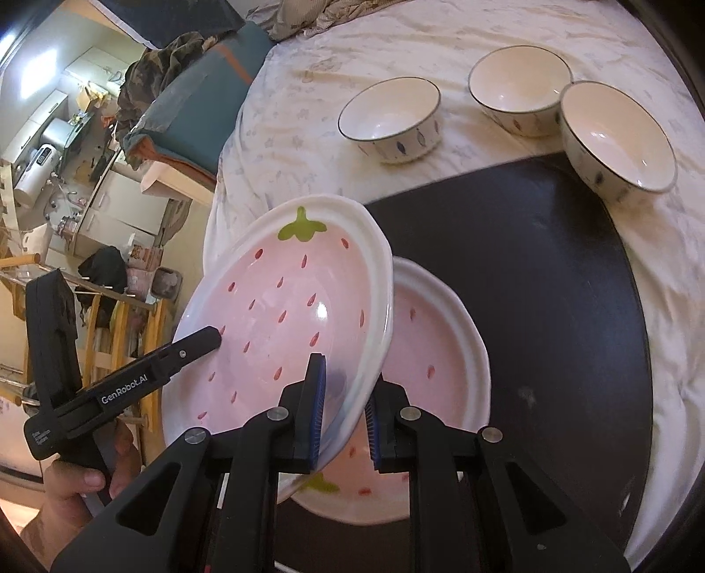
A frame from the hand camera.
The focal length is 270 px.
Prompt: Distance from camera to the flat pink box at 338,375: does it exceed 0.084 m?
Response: not in frame

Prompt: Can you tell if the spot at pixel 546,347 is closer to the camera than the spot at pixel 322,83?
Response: yes

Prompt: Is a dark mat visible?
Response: yes

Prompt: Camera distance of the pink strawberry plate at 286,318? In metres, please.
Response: approx. 0.168 m

